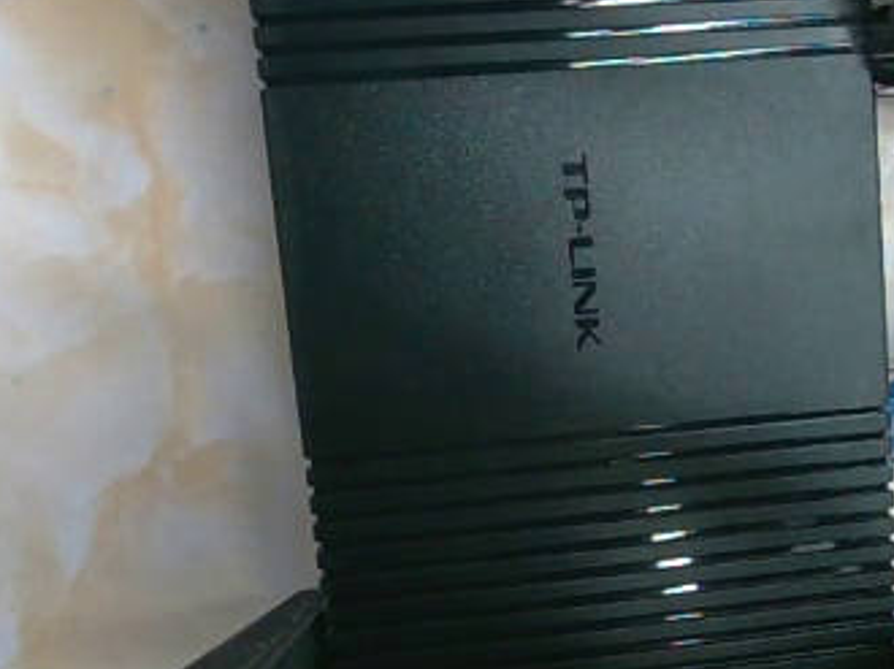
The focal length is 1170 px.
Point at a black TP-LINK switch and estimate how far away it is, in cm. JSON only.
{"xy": [559, 9], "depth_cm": 12.0}
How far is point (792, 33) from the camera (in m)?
0.123
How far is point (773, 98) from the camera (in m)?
0.124
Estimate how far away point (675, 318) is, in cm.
12.6
